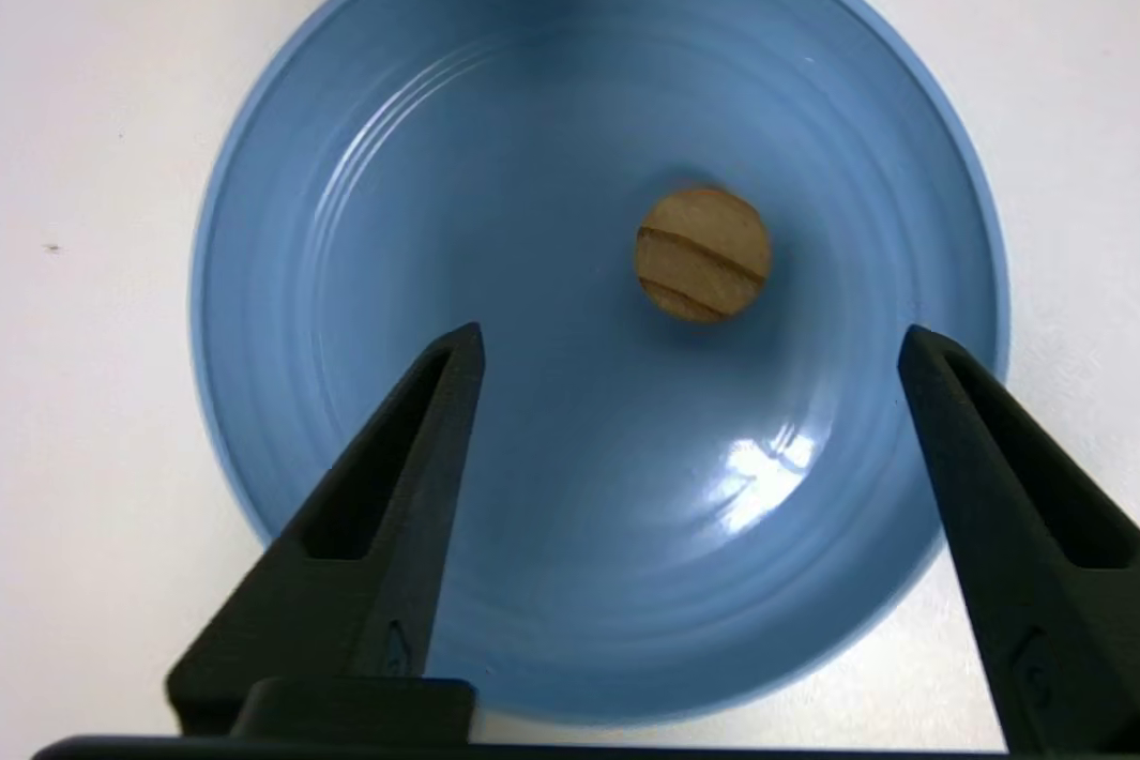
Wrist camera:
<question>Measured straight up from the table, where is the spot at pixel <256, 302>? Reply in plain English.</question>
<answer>It's 17 mm up.</answer>
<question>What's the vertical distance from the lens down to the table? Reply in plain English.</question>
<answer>The camera is at 193 mm.</answer>
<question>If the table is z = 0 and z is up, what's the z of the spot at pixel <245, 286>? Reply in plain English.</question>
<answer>It's 20 mm up.</answer>
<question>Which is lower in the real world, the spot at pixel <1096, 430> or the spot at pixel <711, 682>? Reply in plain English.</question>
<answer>The spot at pixel <1096, 430> is lower.</answer>
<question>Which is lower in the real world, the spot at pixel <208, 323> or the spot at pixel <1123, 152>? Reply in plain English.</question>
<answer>The spot at pixel <1123, 152> is lower.</answer>
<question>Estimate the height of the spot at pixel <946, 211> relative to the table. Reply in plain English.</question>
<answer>It's 20 mm up.</answer>
